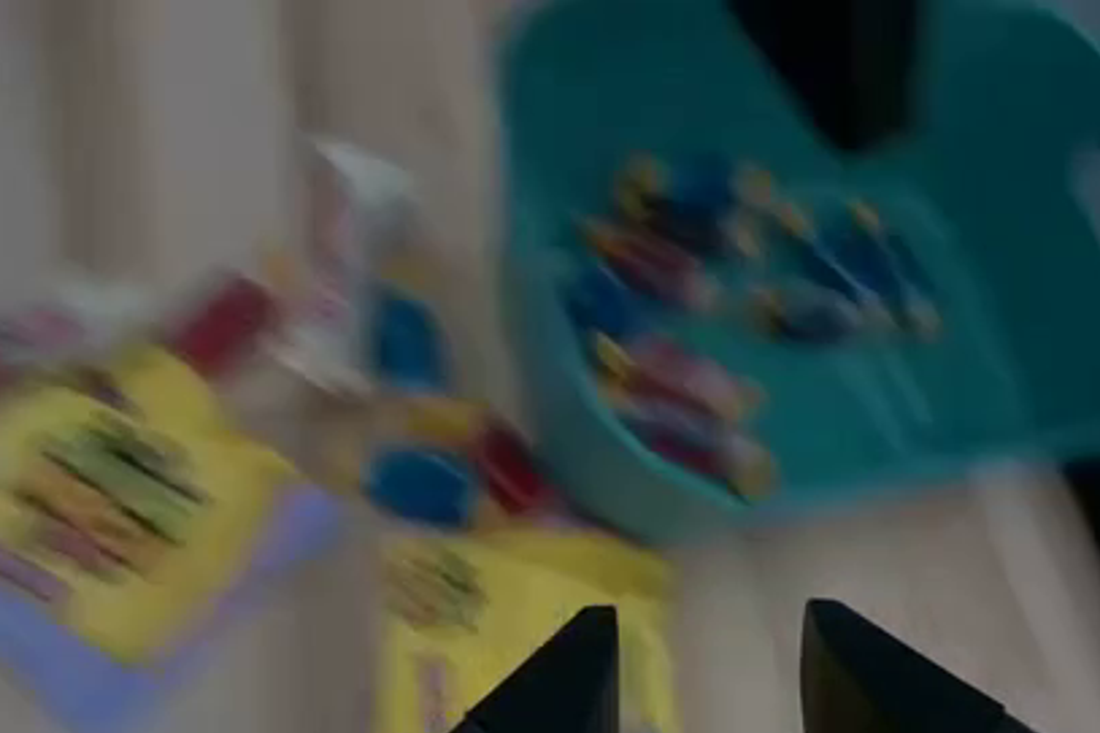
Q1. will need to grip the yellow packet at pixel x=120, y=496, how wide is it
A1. 6.9 centimetres

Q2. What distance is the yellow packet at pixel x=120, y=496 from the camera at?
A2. 21.8 centimetres

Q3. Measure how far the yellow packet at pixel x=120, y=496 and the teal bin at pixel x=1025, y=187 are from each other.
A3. 30.0 centimetres

